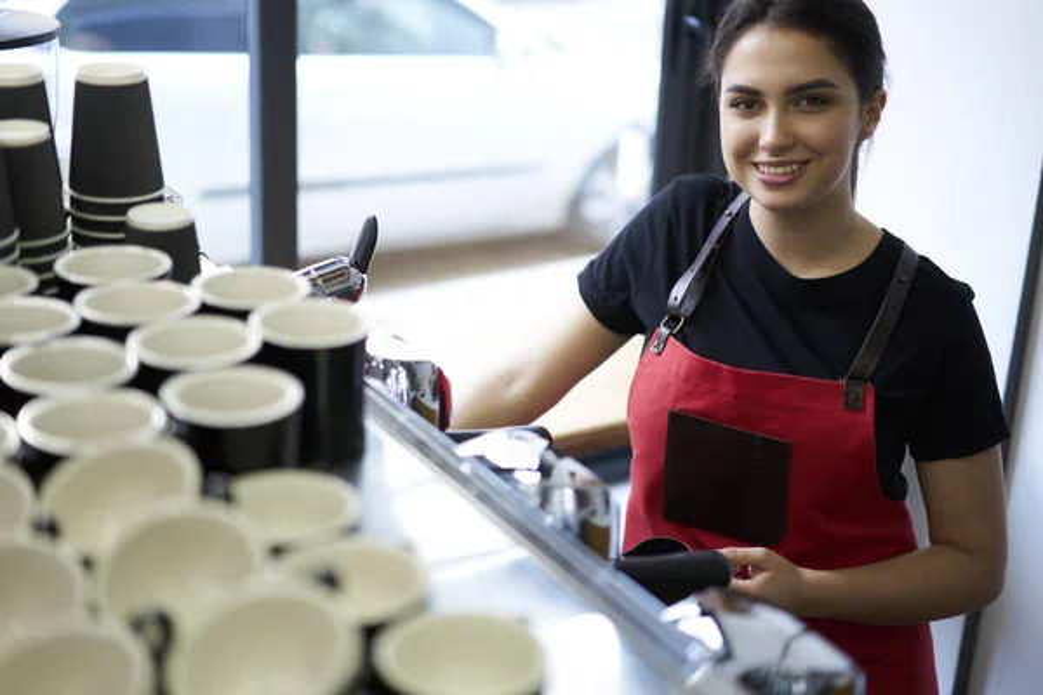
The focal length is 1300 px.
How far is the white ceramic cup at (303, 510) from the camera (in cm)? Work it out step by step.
Edges: (241, 514), (357, 492)
Physical size ~ 8.2 cm
Size in the image = sqrt((357 - 241)**2 + (514 - 492)**2) = 118 px
Distance from the camera = focal length * physical size / size in the image = 1300 * 8.2 / 118 = 90.3 cm
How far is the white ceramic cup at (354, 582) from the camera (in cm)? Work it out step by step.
Edges: (281, 561), (426, 597)
Physical size ~ 9.7 cm
Size in the image = sqrt((426 - 281)**2 + (597 - 561)**2) = 149 px
Distance from the camera = focal length * physical size / size in the image = 1300 * 9.7 / 149 = 84.6 cm
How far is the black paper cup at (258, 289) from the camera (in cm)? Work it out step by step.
Edges: (200, 311), (305, 279)
Physical size ~ 9.3 cm
Size in the image = sqrt((305 - 200)**2 + (311 - 279)**2) = 110 px
Distance from the camera = focal length * physical size / size in the image = 1300 * 9.3 / 110 = 109.9 cm
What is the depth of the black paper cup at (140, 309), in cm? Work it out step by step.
Edges: (79, 327), (198, 300)
Physical size ~ 10.0 cm
Size in the image = sqrt((198 - 79)**2 + (327 - 300)**2) = 122 px
Distance from the camera = focal length * physical size / size in the image = 1300 * 10.0 / 122 = 106.6 cm
